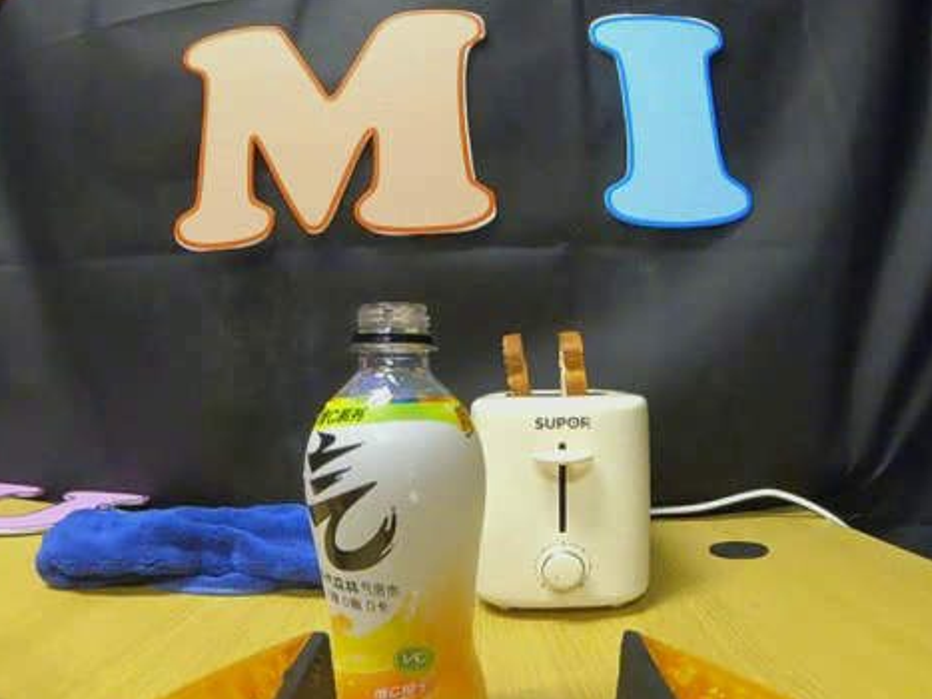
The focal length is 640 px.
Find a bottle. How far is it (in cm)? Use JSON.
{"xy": [396, 474], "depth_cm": 19.7}
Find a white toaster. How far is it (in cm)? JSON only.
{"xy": [563, 444], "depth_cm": 44.4}
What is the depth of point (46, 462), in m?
0.81
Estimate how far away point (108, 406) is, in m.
0.82
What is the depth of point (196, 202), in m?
0.76
